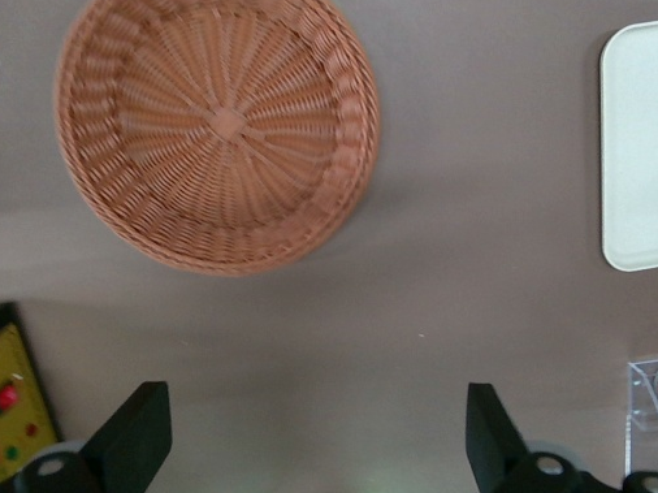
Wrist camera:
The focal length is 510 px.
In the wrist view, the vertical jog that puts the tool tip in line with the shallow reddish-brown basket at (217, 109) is 11.3 centimetres up.
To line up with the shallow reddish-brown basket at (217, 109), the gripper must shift left.
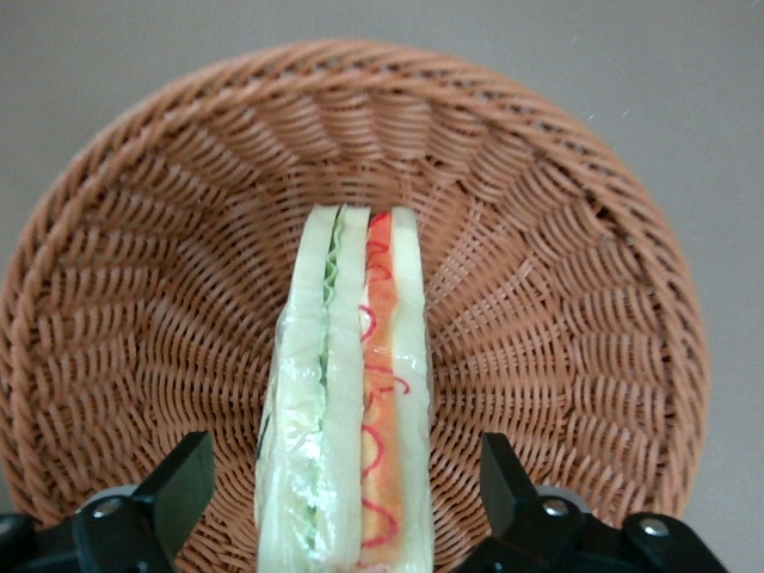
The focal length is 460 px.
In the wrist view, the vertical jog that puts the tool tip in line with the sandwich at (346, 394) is 2.2 centimetres up.
